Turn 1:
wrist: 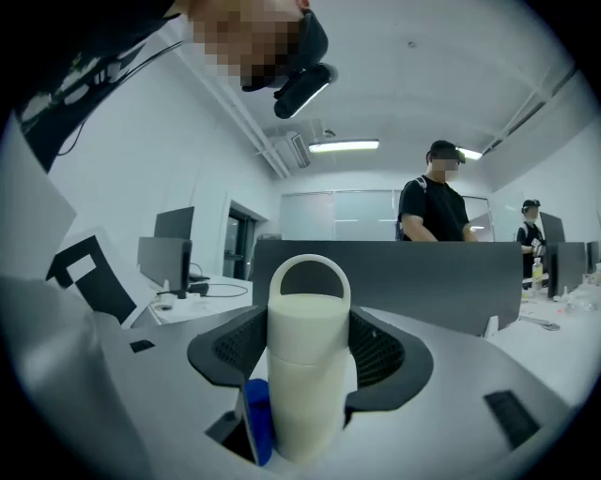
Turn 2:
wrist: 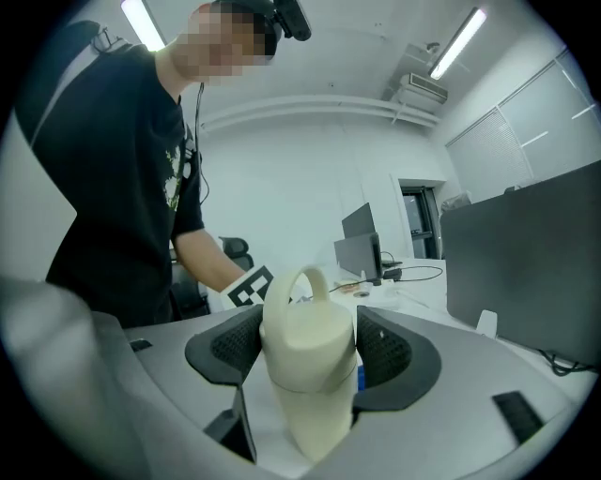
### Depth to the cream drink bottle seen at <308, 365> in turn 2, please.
0.07 meters

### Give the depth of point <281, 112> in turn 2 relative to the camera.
1.50 meters

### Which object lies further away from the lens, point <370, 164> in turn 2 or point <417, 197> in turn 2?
point <417, 197> in turn 2

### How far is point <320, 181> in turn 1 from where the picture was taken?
2.82 meters

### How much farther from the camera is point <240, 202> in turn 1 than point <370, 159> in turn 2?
0.37 meters

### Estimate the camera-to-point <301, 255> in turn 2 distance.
1.66 meters

